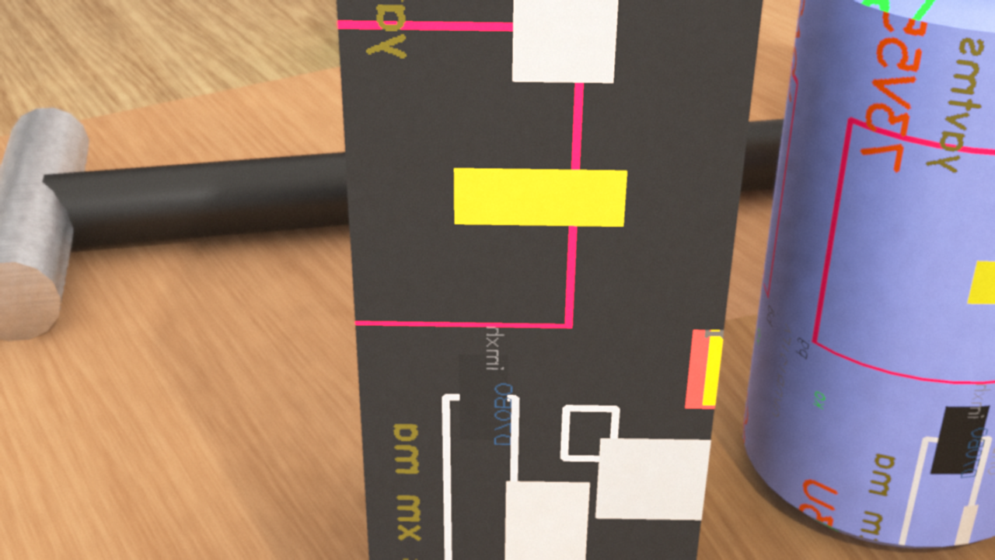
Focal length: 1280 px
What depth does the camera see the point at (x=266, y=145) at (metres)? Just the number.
0.491
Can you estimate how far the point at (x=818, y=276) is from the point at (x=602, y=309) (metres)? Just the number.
0.090
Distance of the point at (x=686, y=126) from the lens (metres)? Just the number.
0.188
